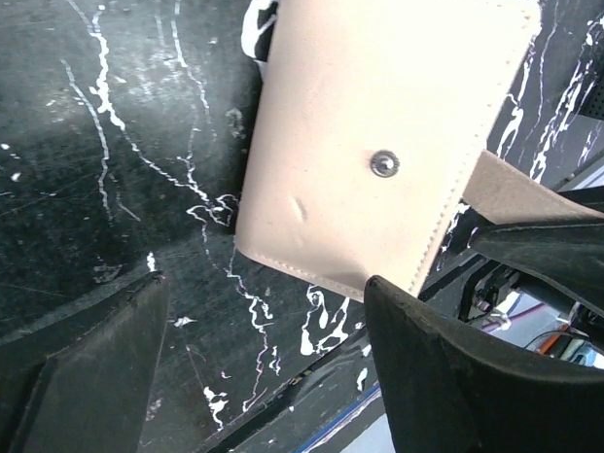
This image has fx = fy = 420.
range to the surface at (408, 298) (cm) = 11.6
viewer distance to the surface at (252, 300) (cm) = 20.8
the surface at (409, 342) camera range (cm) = 10.3
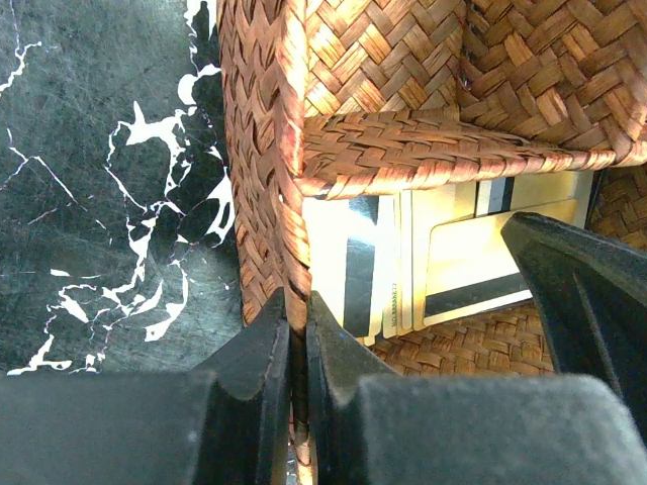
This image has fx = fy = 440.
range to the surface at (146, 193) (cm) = 15.7
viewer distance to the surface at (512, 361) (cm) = 20.2
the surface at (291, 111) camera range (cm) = 8.9
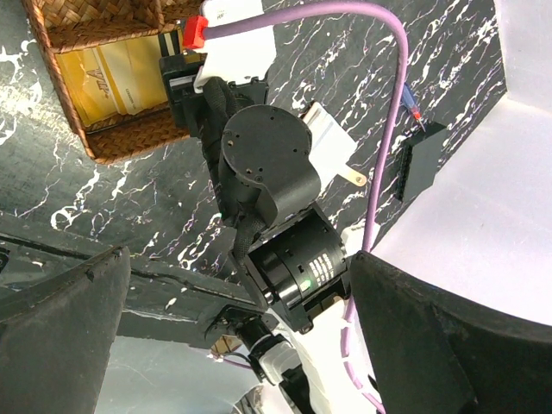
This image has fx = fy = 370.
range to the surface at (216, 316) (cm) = 73.6
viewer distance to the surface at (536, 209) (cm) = 84.9
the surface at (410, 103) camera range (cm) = 72.4
